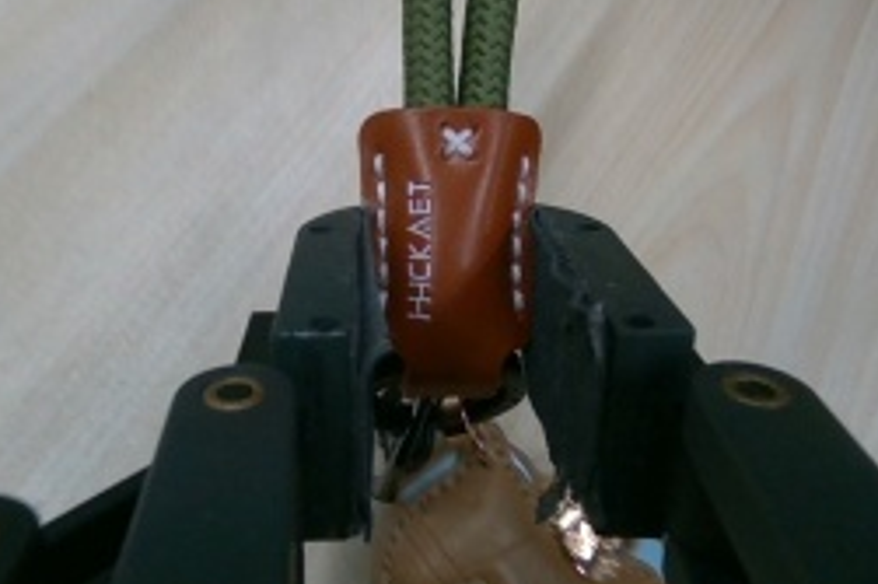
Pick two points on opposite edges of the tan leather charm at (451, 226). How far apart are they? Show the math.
Actual size ≈ 3.6 cm
Opposite edges: (451, 110), (451, 393)
Apparent size = 393 - 110 = 283 px
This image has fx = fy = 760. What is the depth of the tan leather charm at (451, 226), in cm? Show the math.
Distance from the camera = focal length · actual size / apparent size = 760 · 3.6 / 283 = 9.7 cm
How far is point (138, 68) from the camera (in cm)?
16.4
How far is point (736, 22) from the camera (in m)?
0.186
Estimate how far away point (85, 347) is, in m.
0.140
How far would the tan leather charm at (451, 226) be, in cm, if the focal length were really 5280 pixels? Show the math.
Distance from the camera = focal length · actual size / apparent size = 5280 · 3.6 / 283 = 67.2 cm
